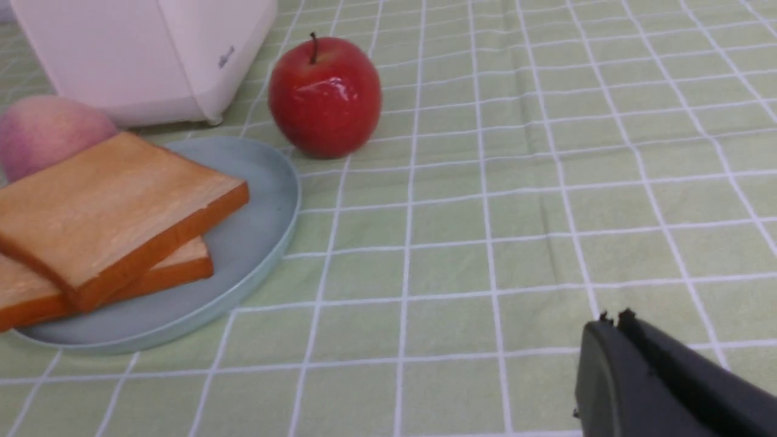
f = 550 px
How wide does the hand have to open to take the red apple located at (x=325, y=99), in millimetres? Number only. 78
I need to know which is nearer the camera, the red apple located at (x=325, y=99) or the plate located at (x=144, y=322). plate
